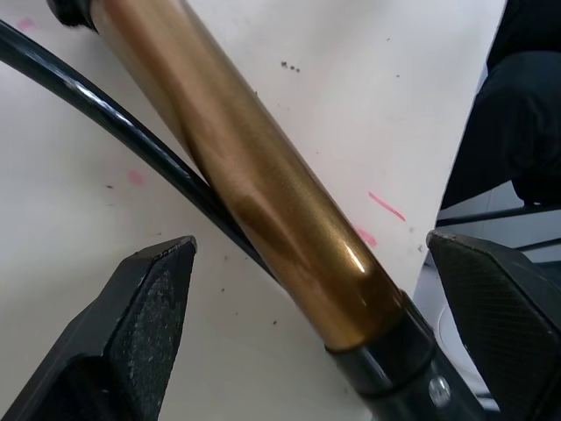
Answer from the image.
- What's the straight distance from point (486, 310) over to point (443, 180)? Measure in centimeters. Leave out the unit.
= 12.4
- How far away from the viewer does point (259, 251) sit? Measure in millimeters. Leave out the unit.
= 102
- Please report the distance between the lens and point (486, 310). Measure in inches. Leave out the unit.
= 3.0
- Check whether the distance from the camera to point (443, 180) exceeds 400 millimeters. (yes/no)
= No.
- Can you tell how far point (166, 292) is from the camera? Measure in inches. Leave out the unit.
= 3.1
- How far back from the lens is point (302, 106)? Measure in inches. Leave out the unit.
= 6.3
